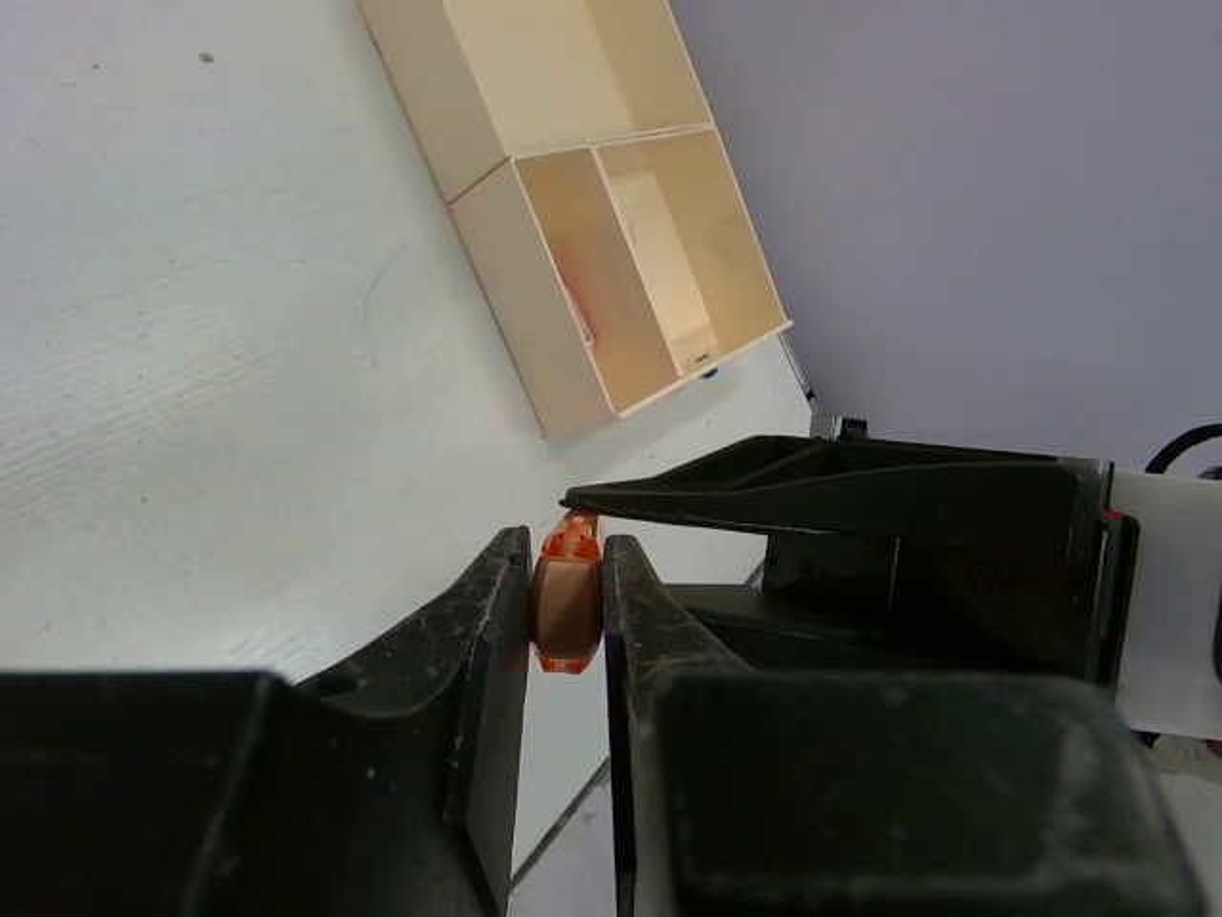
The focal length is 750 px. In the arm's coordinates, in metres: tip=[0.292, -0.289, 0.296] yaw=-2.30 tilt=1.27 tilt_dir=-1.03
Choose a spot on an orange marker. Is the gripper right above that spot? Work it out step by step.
Orange marker: pixel (566, 635)
Spot straight below the gripper: (569, 549)
Error right in the image ~ -0.007 m
Error up in the image ~ -0.017 m
Image right, in the arm's axes = (cos(yaw), sin(yaw)) = (cos(-2.30), sin(-2.30)) = (-0.666, -0.746)
Image up, in the arm's axes = (-sin(yaw), cos(yaw)) = (0.746, -0.666)
Move = error right * image right + error up * image up = -0.007 * (-0.666, -0.746) + (-0.017) * (0.746, -0.666) = (-0.008, 0.017) m
Target = tip + move = (0.292, -0.289) + (-0.008, 0.017) = (0.284, -0.272) m
Distance to move = sqrt((-0.008)**2 + 0.017**2) = 0.019 m
Lined up (within 0.02 m)? 0.019 < 0.02, so yes
